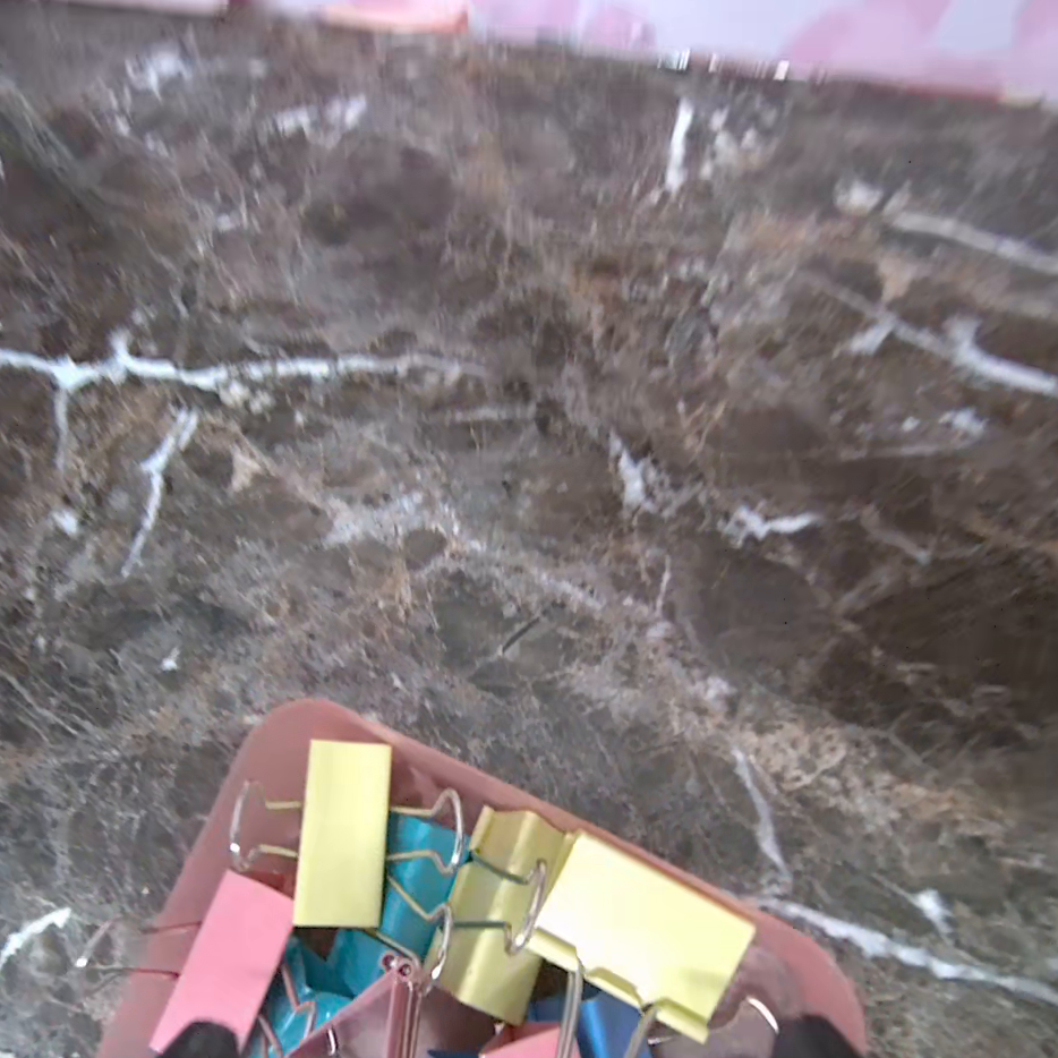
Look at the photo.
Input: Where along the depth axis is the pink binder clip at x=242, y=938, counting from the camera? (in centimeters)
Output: 22.3 cm
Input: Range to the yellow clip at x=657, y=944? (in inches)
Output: 7.8 in
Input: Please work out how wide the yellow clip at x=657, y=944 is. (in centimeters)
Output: 3.2 cm
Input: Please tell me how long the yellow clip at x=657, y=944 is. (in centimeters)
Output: 5.2 cm
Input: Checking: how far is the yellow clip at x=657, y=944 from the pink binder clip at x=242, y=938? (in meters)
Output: 0.119 m
